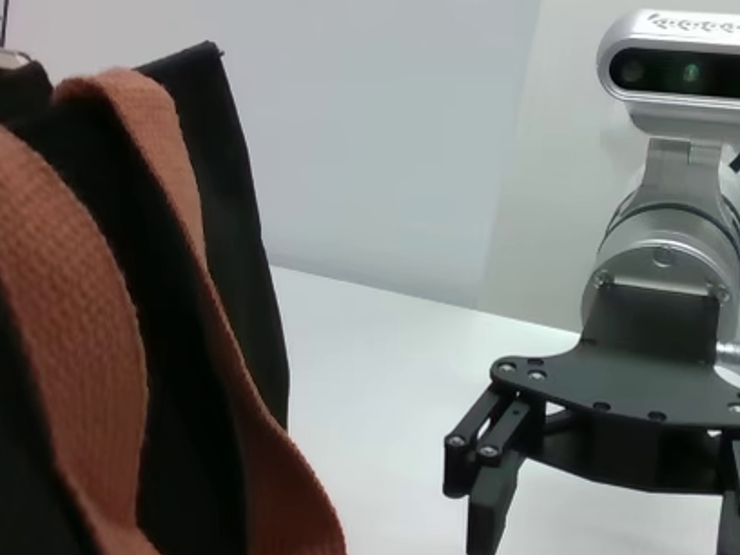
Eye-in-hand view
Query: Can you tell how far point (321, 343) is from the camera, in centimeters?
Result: Approx. 71.2 centimeters
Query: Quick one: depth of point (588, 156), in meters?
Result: Approx. 1.823 meters
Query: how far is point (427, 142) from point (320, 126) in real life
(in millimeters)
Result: Approx. 83 millimeters
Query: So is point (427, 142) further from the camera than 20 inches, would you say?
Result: Yes
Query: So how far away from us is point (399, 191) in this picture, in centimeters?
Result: Approx. 85.4 centimeters
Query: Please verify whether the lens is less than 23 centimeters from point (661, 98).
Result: No
